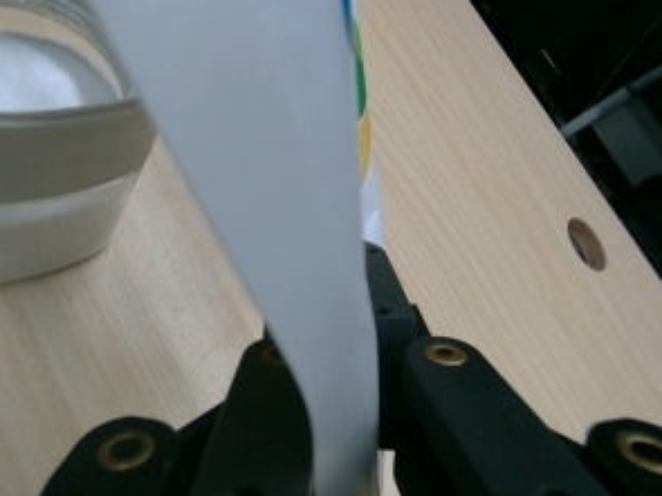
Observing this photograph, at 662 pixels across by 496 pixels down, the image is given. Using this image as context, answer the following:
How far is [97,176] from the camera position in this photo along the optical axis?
13.3cm

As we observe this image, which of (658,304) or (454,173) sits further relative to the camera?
(658,304)

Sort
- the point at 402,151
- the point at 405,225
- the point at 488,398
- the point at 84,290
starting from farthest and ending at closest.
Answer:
1. the point at 402,151
2. the point at 405,225
3. the point at 84,290
4. the point at 488,398

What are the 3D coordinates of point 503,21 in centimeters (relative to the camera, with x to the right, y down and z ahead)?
(62.0, -82.1, 180.6)

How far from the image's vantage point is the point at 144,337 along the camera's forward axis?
194 mm

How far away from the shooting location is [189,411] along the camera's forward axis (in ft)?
0.632

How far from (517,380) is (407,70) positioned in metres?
0.242

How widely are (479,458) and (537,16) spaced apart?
1.983 m

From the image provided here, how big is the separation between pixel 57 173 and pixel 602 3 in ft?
6.309

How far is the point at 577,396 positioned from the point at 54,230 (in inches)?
12.94

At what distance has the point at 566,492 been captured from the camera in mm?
51

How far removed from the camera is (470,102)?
0.423 m

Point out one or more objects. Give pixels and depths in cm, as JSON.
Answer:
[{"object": "jar", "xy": [3, 122], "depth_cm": 9.8}]

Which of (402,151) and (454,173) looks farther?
(454,173)

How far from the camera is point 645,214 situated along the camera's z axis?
1086mm

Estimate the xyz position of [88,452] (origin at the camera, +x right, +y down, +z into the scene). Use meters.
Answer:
(-0.028, 0.024, 0.055)

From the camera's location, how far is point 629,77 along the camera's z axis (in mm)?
1553

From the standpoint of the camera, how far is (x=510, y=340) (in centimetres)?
32.1
